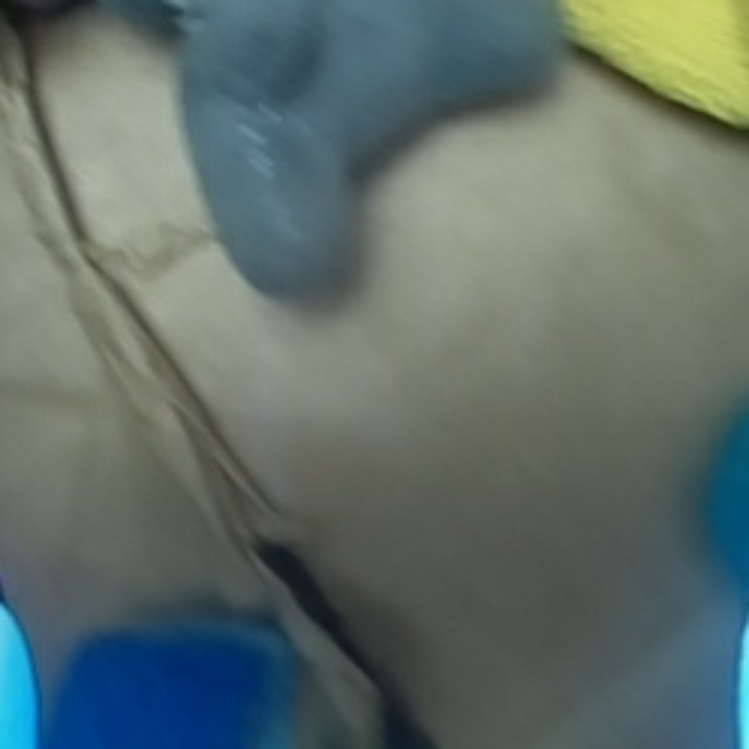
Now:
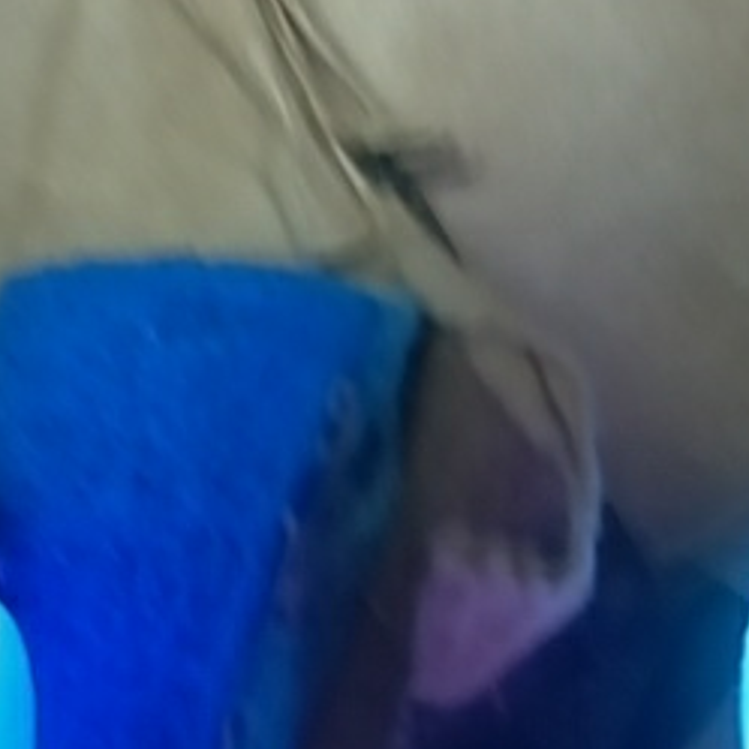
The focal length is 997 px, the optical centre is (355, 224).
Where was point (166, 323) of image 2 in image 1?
[163, 671]
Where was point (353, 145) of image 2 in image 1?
[259, 545]
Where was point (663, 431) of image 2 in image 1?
[445, 686]
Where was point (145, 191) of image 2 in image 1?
[137, 557]
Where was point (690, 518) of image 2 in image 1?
[464, 737]
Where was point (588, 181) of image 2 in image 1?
[396, 541]
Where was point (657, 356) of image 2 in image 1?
[440, 641]
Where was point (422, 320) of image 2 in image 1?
[294, 654]
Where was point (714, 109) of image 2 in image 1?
[468, 495]
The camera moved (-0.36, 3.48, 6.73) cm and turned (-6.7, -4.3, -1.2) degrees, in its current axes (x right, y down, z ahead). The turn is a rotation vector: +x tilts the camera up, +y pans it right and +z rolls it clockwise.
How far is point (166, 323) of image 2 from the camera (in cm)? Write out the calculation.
Match in image 1: (163, 671)
Lens distortion: too large to triangulate
Estimated depth ≈ 6.3 cm
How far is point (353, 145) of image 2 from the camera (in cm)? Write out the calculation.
Match in image 1: (259, 545)
Lens distortion: small
Without the rotation = (259, 545) rotated by (6.7, 4.3, 1.2) degrees = (331, 418)
Shift in y = 418 - 145 = 273 px
Pixels from centre = 418 - 224 = 194 px
Depth = (focal length × move down - pixels from centre × move ahead) / shift = (997 × 3.48 - 194 × 6.73) / 273 = (3469.56 - 1305.62) / 273 = 2163.94 / 273 = 7.9 cm
